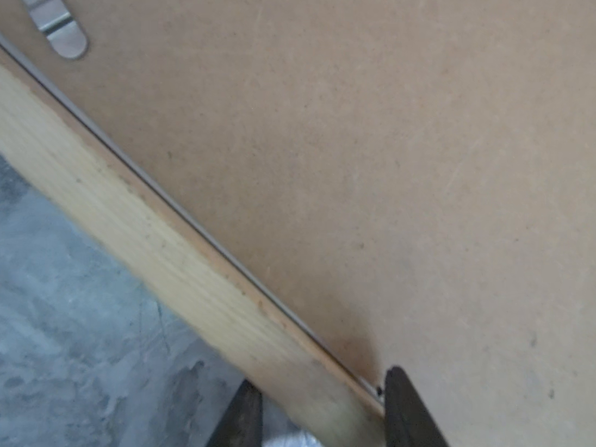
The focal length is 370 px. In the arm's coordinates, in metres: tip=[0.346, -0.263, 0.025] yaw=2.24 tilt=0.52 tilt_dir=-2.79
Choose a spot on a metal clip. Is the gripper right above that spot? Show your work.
Metal clip: at (51, 16)
Spot straight below the gripper: (318, 396)
Gap right in the picture ≈ -0.067 m
Gap up in the picture ≈ 0.093 m
Picture right, in the arm's axes = (cos(yaw), sin(yaw)) = (cos(2.24), sin(2.24)) = (-0.620, 0.784)
Picture up, in the arm's axes = (-sin(yaw), cos(yaw)) = (-0.784, -0.620)
Move = gap right × picture right + gap up × picture up = -0.067 × (-0.620, 0.784) + 0.093 × (-0.784, -0.620) = (-0.031, -0.110) m
New position = tip + move = (0.346, -0.263) + (-0.031, -0.110) = (0.315, -0.373) m
Length of the move = √((-0.031)² + (-0.110)²) = 0.114 m
Lined up (within 0.02 m)? 0.114 ≥ 0.02, so no
